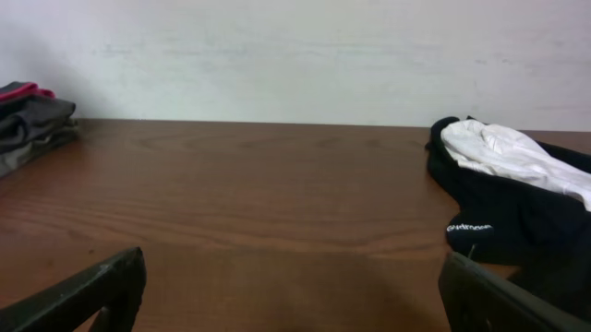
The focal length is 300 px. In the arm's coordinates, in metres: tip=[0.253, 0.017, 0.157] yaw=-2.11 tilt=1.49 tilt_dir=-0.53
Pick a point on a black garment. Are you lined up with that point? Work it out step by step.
Black garment: pixel (532, 220)
Where the gripper would land if lowered vertically: below the image
Offset right in the image ≈ 0.246 m
Offset up in the image ≈ 0.185 m
Image right, in the arm's axes = (cos(yaw), sin(yaw)) = (cos(-2.11), sin(-2.11)) = (-0.513, -0.858)
Image up, in the arm's axes = (-sin(yaw), cos(yaw)) = (0.858, -0.513)
Move = offset right × image right + offset up × image up = 0.246 × (-0.513, -0.858) + 0.185 × (0.858, -0.513) = (0.033, -0.306) m
Goal = tip + move = (0.253, 0.017) + (0.033, -0.306) = (0.286, -0.289) m
Length of the move = √(0.033² + (-0.306)²) = 0.308 m
Lined up (within 0.02 m)? 0.308 ≥ 0.02, so no
